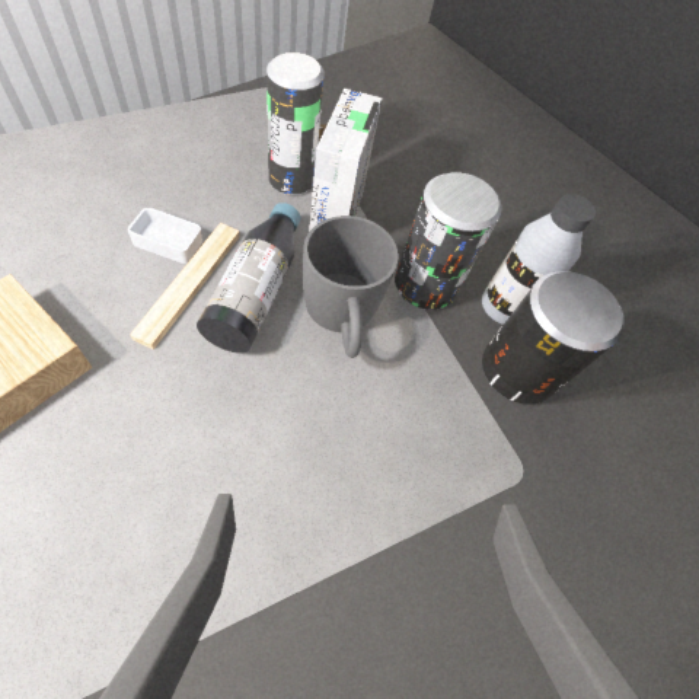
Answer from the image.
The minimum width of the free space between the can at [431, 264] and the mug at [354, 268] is 19mm.
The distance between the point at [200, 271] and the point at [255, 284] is 81mm.
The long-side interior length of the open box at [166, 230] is 61mm.
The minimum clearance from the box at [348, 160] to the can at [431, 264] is 61mm.
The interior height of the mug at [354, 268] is 74mm.
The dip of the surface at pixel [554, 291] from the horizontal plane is 0°.
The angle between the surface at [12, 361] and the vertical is 90°.
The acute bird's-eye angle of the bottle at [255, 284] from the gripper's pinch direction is 74°.
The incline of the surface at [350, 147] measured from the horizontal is 0°.
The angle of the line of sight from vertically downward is 30°.
